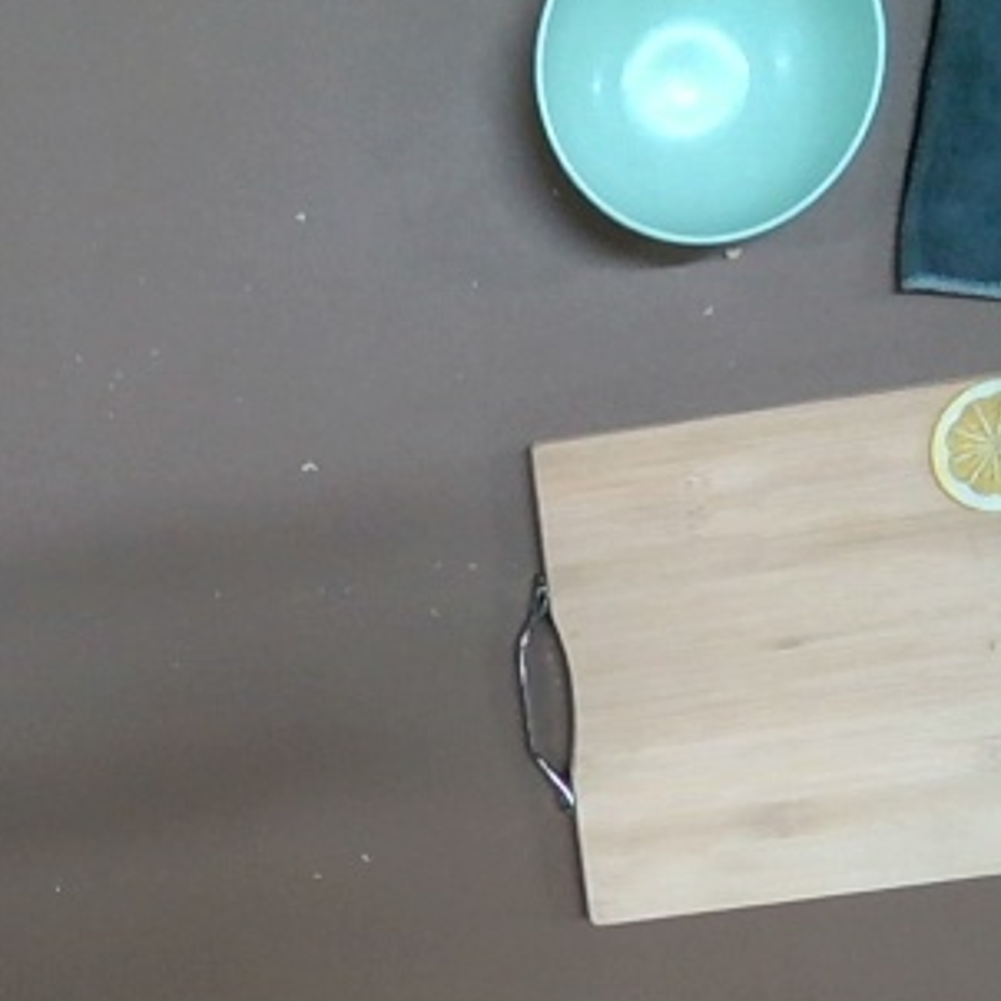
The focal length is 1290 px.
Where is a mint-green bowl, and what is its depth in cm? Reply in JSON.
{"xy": [714, 28], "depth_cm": 52.1}
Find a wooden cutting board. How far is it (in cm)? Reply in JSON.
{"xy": [823, 657], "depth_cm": 59.1}
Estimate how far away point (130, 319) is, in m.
0.565
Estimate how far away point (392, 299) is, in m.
0.562
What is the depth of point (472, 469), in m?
0.580
